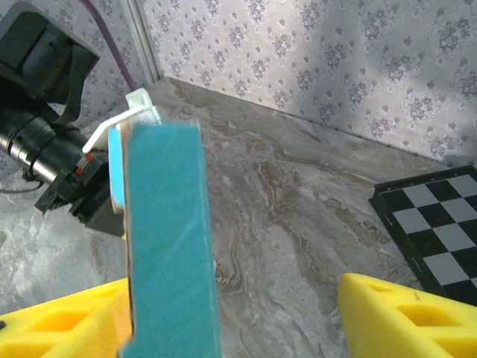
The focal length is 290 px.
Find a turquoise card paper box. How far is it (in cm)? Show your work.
Pixel: (169, 239)
Opposite edges: (127, 240), (211, 240)
Size in the image = 211 - 127 = 84 px
Physical size ~ 1.8 cm
Depth = focal length * physical size / size in the image = 290 * 1.8 / 84 = 6.2 cm
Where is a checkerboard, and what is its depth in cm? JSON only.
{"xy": [428, 212], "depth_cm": 44.7}
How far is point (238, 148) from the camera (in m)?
0.65
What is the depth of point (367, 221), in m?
0.49
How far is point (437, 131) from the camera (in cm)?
53.9
